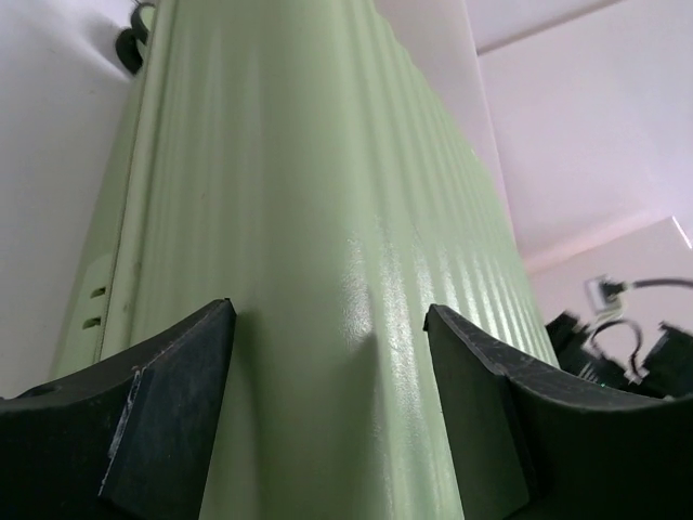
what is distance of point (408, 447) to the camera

14.4 centimetres

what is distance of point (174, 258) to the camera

18.4 centimetres

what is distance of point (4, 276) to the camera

26.0 centimetres

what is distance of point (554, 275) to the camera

98.9 centimetres

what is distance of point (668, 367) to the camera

39.8 centimetres

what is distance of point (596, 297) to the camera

46.5 centimetres

